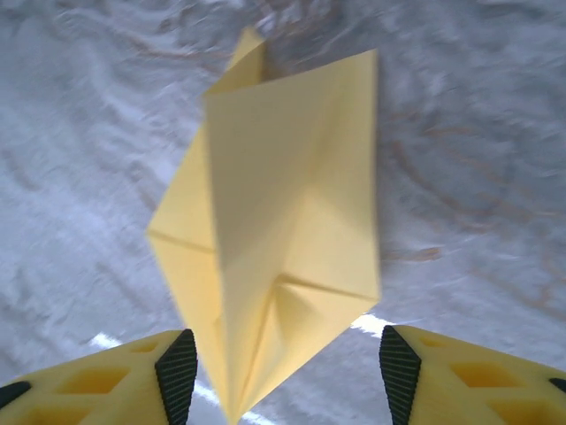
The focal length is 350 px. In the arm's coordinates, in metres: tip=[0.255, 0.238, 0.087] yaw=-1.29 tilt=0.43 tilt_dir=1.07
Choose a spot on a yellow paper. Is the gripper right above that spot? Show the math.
Yellow paper: at (262, 232)
Where the gripper would land: (335, 267)
Offset right in the image ≈ -0.024 m
Offset up in the image ≈ 0.021 m
Image right, in the arm's axes = (cos(yaw), sin(yaw)) = (cos(-1.29), sin(-1.29)) = (0.277, -0.961)
Image up, in the arm's axes = (-sin(yaw), cos(yaw)) = (0.961, 0.277)
Move = offset right × image right + offset up × image up = -0.024 × (0.277, -0.961) + 0.021 × (0.961, 0.277) = (0.014, 0.029) m
Goal = tip + move = (0.255, 0.238) + (0.014, 0.029) = (0.269, 0.267) m
Length of the move = √(0.014² + 0.029²) = 0.032 m
Lined up (within 0.02 m)? 0.032 ≥ 0.02, so no
